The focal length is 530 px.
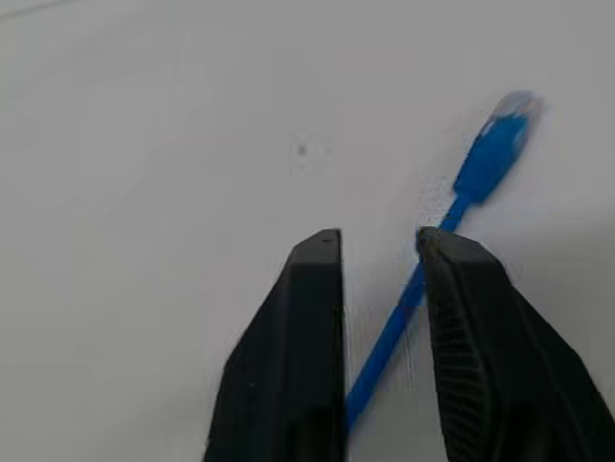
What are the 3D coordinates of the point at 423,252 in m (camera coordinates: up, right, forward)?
(-0.004, 0.020, 0.093)

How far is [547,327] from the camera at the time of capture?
6.8cm

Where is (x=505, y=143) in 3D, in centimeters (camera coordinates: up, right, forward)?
(2.5, 5.6, 14.7)

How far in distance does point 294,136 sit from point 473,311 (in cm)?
11.0

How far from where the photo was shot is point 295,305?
0.229 feet

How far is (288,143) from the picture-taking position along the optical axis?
0.17 metres

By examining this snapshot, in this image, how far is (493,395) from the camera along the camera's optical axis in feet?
0.20

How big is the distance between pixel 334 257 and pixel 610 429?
0.04m

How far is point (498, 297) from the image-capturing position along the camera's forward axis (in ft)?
0.23

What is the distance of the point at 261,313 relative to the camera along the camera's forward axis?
76 millimetres

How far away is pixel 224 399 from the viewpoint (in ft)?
0.21

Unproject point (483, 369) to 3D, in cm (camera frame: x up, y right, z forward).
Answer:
(-1.6, 2.1, 6.2)

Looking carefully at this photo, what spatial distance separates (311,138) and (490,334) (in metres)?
0.11

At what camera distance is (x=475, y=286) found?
0.07 metres

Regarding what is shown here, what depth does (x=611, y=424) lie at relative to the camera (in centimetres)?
6.0
